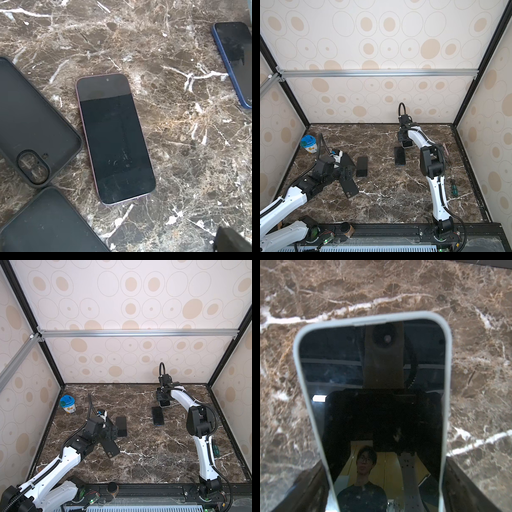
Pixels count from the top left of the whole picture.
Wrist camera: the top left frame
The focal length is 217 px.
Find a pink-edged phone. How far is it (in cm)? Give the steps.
Pixel: (114, 140)
Endpoints: (97, 75), (129, 199)
Size in the image = sqrt((129 - 97)^2 + (199 - 75)^2) = 128 px
Actual size: about 14.5 cm
Depth = focal length * actual size / size in the image = 217 * 14.5 / 128 = 24.6 cm
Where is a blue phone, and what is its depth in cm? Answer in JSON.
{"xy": [244, 65], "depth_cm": 34.8}
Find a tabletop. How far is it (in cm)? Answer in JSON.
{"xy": [236, 176], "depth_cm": 28.5}
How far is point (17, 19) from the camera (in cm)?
29.4
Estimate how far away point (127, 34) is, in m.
0.327
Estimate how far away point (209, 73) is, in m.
0.337
